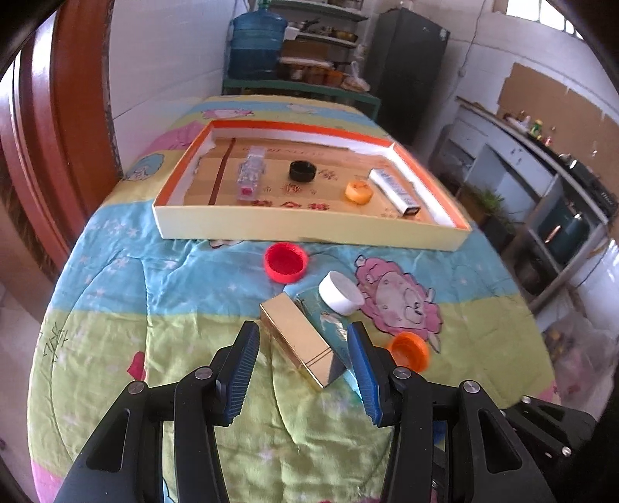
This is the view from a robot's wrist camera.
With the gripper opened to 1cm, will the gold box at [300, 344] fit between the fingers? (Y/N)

N

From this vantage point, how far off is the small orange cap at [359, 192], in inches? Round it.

10in

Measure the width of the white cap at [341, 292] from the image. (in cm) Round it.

3cm

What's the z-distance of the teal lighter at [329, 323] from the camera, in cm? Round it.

14cm

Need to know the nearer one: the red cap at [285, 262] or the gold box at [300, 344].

the gold box

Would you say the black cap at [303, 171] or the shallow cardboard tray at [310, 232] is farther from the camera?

the black cap

